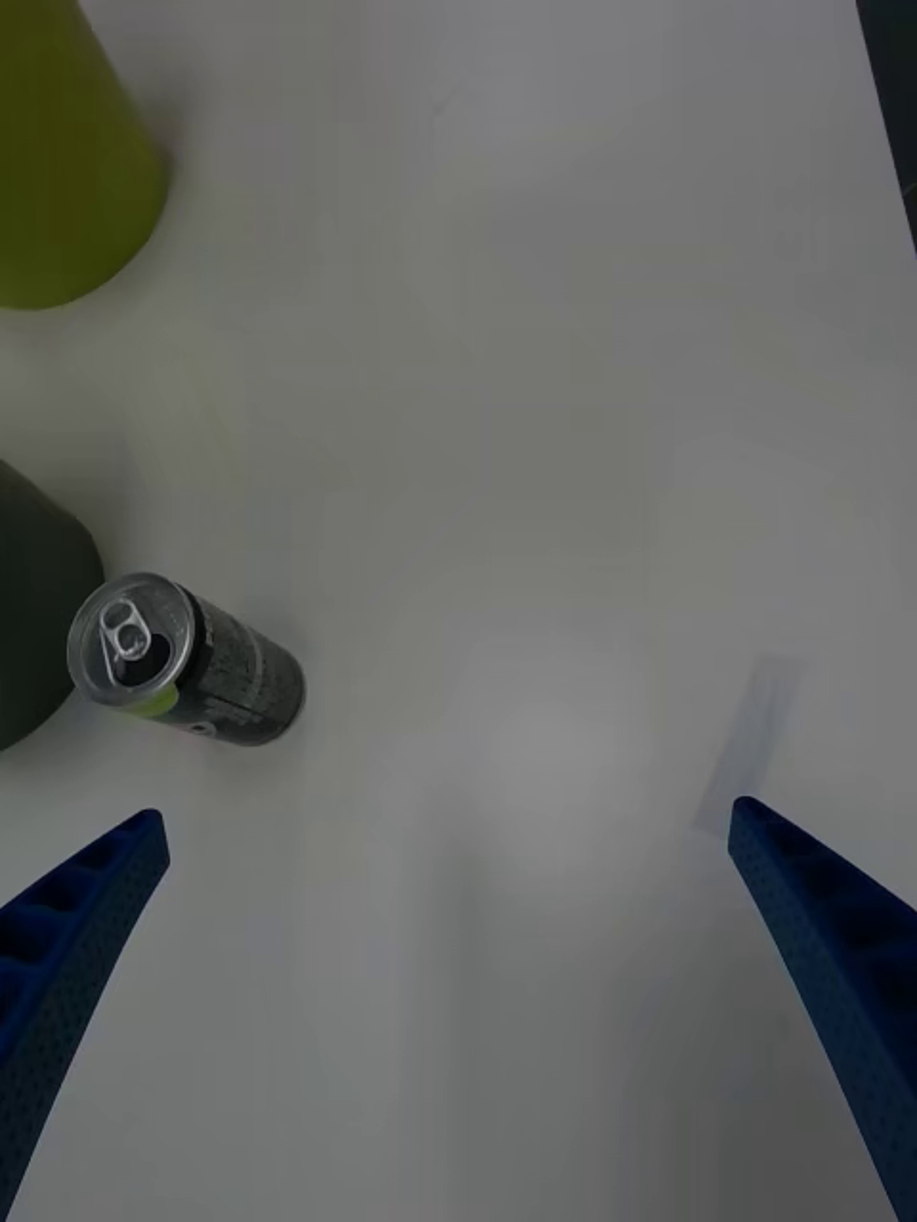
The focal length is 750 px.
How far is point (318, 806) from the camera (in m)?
0.348
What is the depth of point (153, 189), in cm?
47.3
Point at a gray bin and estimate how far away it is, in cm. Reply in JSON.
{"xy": [37, 611], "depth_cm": 35.3}
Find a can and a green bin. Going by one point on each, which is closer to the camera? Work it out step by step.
Can: at (186, 665), depth ≈ 27.0 cm
Green bin: at (67, 163), depth ≈ 41.3 cm
Comparison: 27.0 < 41.3
Answer: can
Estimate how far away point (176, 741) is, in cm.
37.2
